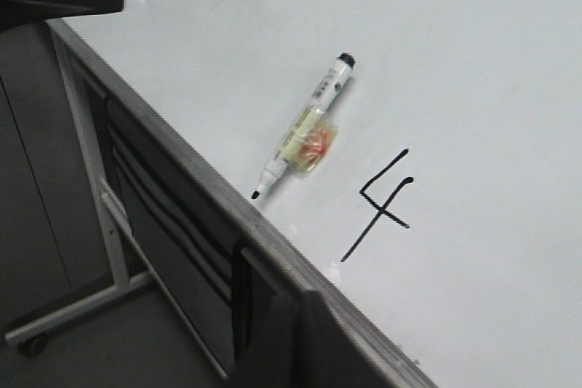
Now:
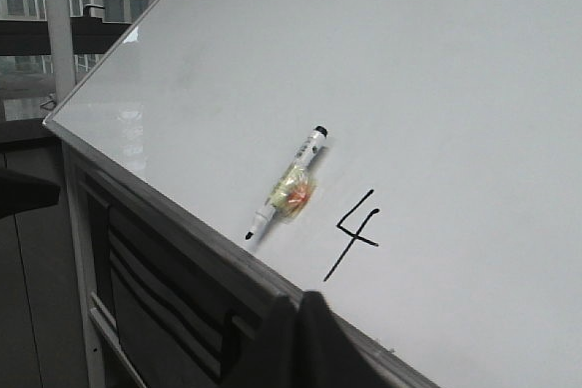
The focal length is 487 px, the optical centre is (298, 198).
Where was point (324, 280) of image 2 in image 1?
[342, 260]
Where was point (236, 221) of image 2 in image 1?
[243, 165]
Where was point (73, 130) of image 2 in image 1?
hidden
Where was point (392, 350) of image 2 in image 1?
[417, 361]
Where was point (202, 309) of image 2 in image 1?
[209, 234]
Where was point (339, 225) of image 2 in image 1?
[363, 191]
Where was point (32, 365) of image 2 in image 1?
[51, 246]
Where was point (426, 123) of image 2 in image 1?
[485, 64]
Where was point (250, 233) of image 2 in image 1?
[256, 192]
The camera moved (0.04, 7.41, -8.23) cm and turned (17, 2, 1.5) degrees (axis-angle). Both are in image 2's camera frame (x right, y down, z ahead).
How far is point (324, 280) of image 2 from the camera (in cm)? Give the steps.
In image 1: (342, 260)
Lens distortion: small
Without the rotation = (342, 260) rotated by (-17, -2, -1.5) degrees = (332, 416)
Disparity in y = 416 − 280 = 136 px
Pixels from centre = 416 − 198 = 218 px
Depth = (focal length × move down − pixels from centre × move ahead) ÷ disparity = (487 × 7.41 − 218 × (-8.23)) ÷ 136 = (3608.67 − (-1794.14)) ÷ 136 = 5402.81 ÷ 136 = 39.7 cm
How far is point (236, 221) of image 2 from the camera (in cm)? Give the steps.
In image 1: (243, 165)
Lens distortion: small
Without the rotation = (243, 165) rotated by (-17, -2, -1.5) degrees = (225, 313)
Disparity in y = 313 − 221 = 92 px
Pixels from centre = 313 − 198 = 115 px
Depth = (focal length × move down − pixels from centre × move ahead) ÷ disparity = (487 × 7.41 − 115 × (-8.23)) ÷ 92 = (3608.67 − (-946.45)) ÷ 92 = 4555.12 ÷ 92 = 49.5 cm
